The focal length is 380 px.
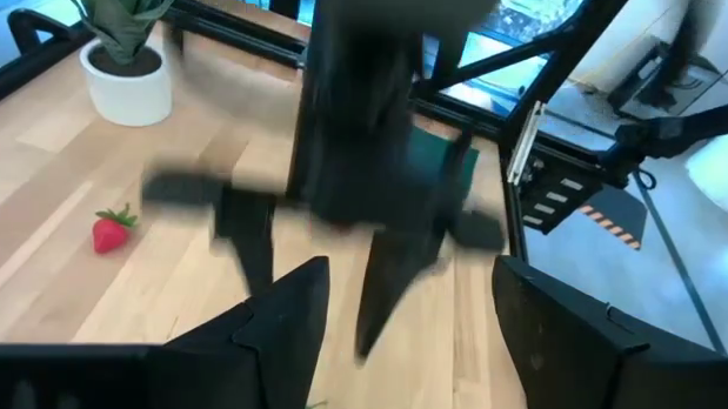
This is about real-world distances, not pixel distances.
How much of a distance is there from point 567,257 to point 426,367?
1701 mm

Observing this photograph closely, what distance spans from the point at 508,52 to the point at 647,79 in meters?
3.094

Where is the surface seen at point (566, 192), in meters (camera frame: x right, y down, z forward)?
(0.426, -0.026, 0.788)

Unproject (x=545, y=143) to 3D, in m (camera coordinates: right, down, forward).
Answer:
(0.364, -0.121, 0.755)

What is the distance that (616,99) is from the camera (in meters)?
3.137

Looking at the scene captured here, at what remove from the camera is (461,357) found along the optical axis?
17.27 inches

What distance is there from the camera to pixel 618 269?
74.66 inches

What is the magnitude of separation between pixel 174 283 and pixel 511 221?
496 mm

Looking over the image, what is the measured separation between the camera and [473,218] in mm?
211

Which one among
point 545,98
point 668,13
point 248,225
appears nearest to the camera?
point 248,225

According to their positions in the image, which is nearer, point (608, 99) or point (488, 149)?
point (488, 149)

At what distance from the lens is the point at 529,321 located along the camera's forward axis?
0.078m

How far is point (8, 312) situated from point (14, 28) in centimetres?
44.4

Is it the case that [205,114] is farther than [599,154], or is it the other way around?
[599,154]

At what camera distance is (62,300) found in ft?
1.184

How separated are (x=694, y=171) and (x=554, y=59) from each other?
3094mm

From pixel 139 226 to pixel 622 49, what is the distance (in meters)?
3.622

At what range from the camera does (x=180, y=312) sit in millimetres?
385

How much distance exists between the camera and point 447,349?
44.1cm

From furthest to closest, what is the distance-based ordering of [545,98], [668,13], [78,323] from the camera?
[668,13] > [545,98] > [78,323]

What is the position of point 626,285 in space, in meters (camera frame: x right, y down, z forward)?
(1.306, 0.401, 1.846)

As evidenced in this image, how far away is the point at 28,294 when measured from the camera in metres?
0.357

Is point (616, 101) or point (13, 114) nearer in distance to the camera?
point (13, 114)
